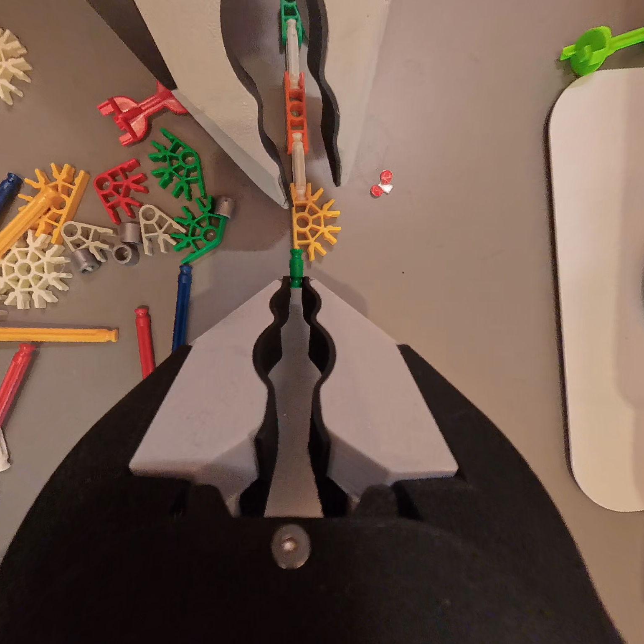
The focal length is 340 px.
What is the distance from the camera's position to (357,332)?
3.98 inches

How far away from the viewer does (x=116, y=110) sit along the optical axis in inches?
5.52

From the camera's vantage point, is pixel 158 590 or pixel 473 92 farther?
pixel 473 92

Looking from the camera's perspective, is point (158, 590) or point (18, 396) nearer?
point (158, 590)

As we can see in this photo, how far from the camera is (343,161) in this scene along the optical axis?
137 millimetres

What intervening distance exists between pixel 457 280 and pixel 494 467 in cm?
12.9

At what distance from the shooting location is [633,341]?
0.189m

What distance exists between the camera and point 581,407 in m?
0.188

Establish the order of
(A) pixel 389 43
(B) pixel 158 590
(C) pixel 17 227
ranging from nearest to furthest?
(B) pixel 158 590
(C) pixel 17 227
(A) pixel 389 43

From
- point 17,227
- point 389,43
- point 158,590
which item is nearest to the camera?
point 158,590

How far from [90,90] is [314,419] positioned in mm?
191

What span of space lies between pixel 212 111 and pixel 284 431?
14.3 cm

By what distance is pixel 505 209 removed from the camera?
182 mm

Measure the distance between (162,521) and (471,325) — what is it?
0.169m

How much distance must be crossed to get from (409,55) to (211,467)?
0.677 ft

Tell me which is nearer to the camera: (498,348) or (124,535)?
(124,535)

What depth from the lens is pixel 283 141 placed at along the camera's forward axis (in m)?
0.166

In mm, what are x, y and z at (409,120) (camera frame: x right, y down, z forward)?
(44, -103, 173)

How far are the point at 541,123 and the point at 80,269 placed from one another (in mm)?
241

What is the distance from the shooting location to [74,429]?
6.29 inches

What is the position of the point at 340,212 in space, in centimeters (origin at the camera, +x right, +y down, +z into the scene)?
(0.8, -5.4, 16.6)

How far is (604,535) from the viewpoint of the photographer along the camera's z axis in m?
0.197

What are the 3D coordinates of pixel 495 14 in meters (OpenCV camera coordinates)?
(0.088, -0.157, 0.176)
